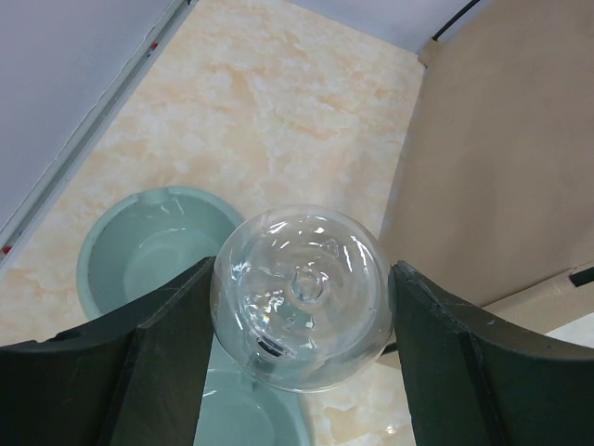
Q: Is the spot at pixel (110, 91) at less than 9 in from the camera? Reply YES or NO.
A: NO.
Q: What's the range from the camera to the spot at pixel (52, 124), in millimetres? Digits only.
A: 381
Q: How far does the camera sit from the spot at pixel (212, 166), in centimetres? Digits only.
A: 38.2
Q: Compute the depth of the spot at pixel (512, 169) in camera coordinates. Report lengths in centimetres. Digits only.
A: 25.8
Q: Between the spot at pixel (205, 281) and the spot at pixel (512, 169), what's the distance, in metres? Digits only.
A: 0.235
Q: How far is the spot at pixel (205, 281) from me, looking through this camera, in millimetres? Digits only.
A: 125
